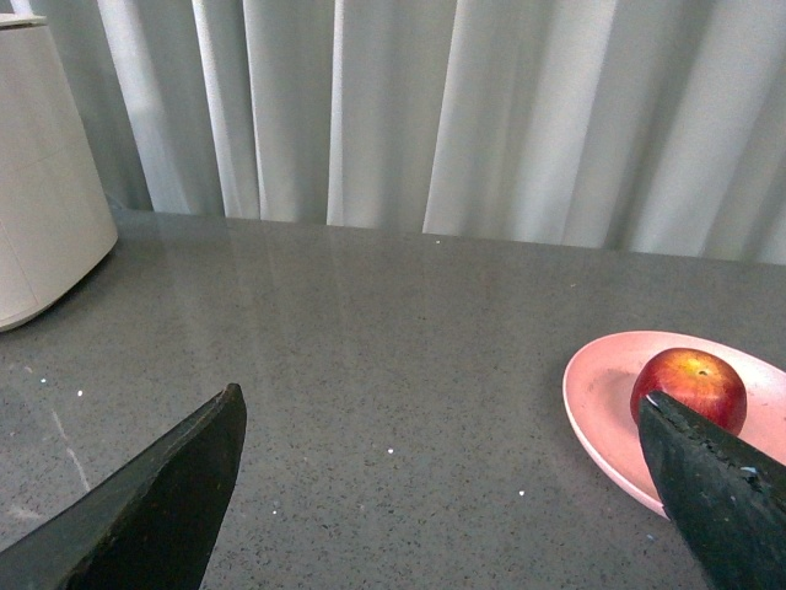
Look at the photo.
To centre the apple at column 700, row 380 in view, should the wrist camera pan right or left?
right
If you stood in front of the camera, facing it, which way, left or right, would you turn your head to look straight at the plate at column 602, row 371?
left
